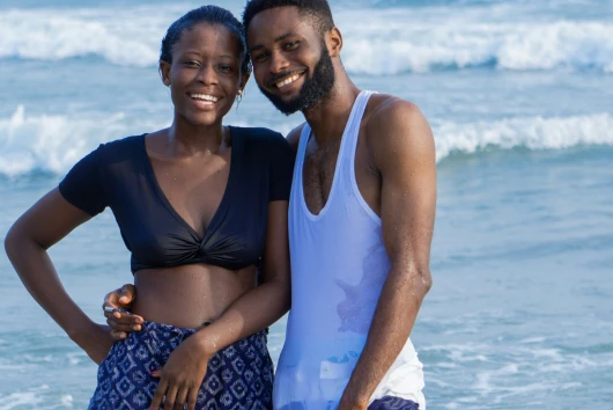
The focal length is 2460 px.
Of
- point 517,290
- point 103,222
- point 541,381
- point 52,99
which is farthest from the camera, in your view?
point 52,99

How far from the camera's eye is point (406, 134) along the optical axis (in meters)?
5.95

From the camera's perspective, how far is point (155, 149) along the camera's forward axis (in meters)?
6.48

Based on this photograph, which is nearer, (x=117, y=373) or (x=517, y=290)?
(x=117, y=373)

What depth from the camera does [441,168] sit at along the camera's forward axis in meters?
21.6

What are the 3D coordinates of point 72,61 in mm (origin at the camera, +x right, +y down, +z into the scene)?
(-3157, -1926, 33074)

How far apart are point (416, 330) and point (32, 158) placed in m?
10.5

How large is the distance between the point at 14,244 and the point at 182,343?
3.21 ft

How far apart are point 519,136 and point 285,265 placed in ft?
54.5

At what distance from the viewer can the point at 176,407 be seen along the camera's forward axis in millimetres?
6052

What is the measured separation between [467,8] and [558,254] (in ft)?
75.1

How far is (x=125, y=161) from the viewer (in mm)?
6370

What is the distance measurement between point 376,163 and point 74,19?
3326 cm

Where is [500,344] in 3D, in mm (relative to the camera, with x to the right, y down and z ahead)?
(998, 718, 12658)

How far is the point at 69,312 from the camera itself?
269 inches

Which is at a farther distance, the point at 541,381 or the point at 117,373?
the point at 541,381

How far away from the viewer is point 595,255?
15.6 metres

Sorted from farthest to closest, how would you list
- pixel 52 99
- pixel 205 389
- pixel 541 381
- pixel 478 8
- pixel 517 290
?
pixel 478 8 → pixel 52 99 → pixel 517 290 → pixel 541 381 → pixel 205 389

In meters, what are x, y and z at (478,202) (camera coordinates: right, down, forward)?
(1.33, -0.02, 19.10)

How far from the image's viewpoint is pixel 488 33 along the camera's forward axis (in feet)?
108

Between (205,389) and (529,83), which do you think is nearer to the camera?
(205,389)

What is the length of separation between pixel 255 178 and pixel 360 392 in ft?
2.70

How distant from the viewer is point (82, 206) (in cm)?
660
